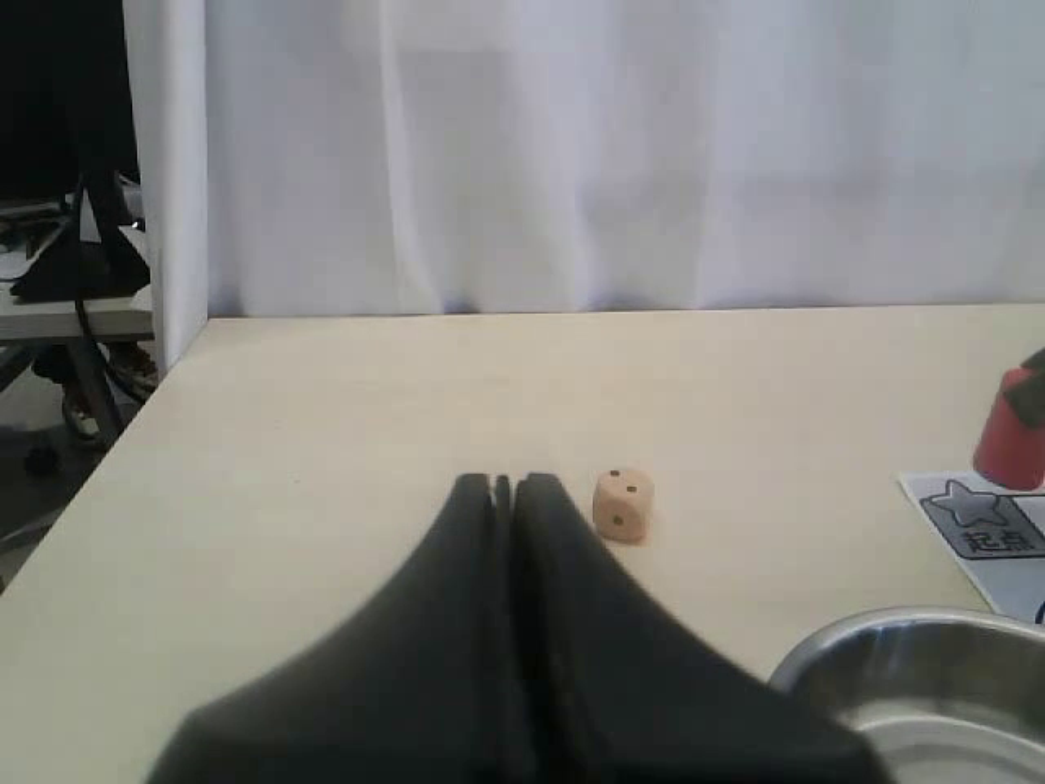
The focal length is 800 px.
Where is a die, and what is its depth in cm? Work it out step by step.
Pixel: (621, 505)
Edges: (617, 542), (626, 471)
Apparent size = √((626 − 617)² + (542 − 471)²) = 72 px
Real size ≈ 3.8 cm
Distance = focal length × real size / apparent size = 800 × 3.8 / 72 = 42.2 cm
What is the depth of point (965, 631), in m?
0.326
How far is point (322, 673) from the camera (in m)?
0.063
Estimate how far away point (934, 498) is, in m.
0.465
